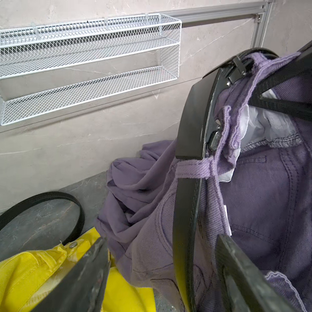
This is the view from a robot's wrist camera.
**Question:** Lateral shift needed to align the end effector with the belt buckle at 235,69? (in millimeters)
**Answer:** Right by 54 millimeters.

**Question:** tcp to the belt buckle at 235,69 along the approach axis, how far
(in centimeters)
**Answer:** 7.7 centimeters.

